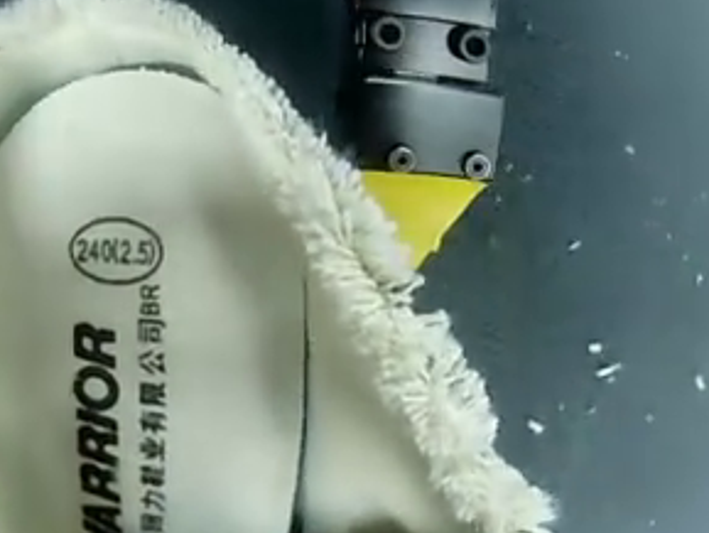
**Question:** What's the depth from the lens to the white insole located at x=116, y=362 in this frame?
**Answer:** Around 87 mm

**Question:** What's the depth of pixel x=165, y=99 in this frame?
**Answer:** Around 86 mm

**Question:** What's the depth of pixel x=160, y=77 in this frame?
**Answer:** Around 85 mm

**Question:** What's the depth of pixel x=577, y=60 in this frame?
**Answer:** Around 125 mm

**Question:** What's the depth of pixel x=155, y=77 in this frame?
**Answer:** Around 85 mm

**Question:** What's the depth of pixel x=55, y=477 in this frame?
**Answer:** Around 83 mm

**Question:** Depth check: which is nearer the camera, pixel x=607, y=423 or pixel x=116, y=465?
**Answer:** Pixel x=116, y=465

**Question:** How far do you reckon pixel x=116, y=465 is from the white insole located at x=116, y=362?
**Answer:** Around 21 mm

